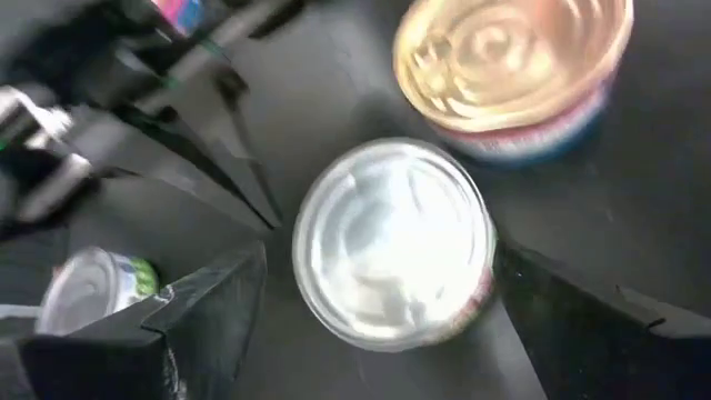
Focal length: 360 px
- Taking max over x of the image's centre point and the gold-lidded can at [502, 60], which would be picked, the object or the centre?
[A] the centre [B] the object
- B
- If the image is revealed gradually from the bottom up, which of the gold-lidded can at [502, 60] or the silver-lidded tuna can at [104, 281] appears first?
[A] the silver-lidded tuna can [B] the gold-lidded can
- A
- Seen from the camera, which direction should I sweep my arm to get from the silver-lidded tuna can at [104, 281] over to the gold-lidded can at [502, 60]: left or right?
[A] right [B] left
- A
